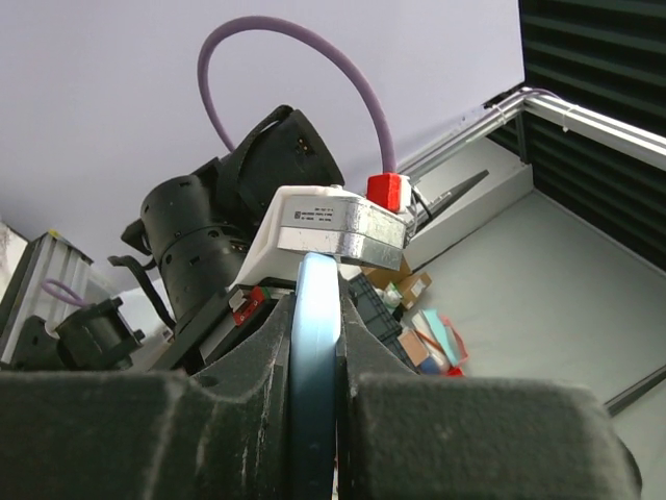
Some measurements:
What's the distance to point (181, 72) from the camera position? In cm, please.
approximately 62.5 cm
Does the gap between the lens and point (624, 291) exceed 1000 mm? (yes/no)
yes
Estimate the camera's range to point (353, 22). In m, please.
approximately 0.661 m
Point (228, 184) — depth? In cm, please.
approximately 23.6 cm
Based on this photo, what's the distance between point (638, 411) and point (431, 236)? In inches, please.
approximately 60.7 in
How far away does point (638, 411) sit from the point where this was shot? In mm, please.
approximately 1957 mm
